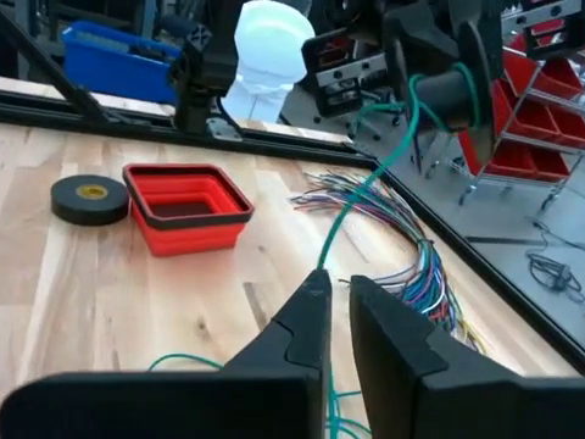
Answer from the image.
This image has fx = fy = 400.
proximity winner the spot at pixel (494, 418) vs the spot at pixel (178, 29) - The spot at pixel (494, 418).
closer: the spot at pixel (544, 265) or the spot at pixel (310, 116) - The spot at pixel (544, 265).
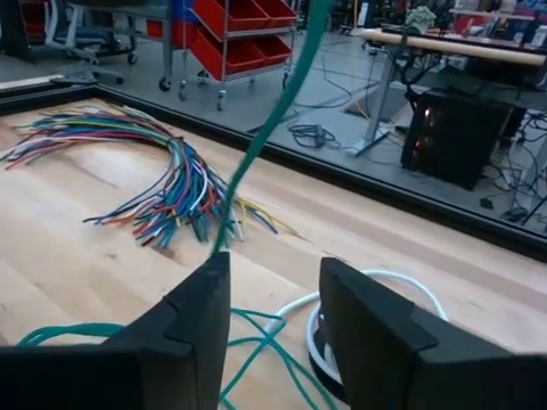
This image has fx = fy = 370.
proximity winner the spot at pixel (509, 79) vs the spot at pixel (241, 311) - The spot at pixel (241, 311).
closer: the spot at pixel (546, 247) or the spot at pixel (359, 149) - The spot at pixel (546, 247).
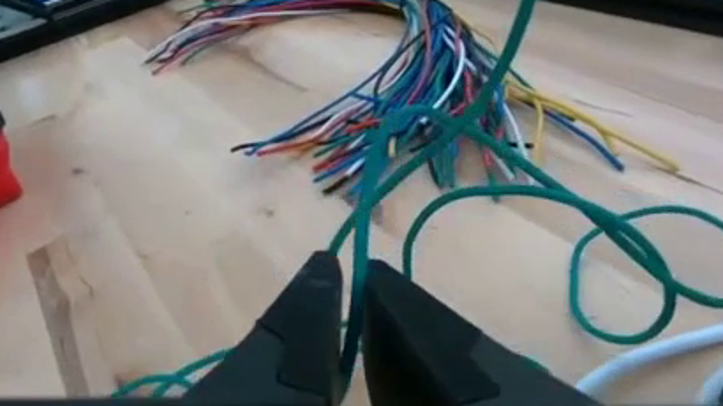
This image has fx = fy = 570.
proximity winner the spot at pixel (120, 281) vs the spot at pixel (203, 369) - The spot at pixel (203, 369).
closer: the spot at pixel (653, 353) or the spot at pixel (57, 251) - The spot at pixel (653, 353).
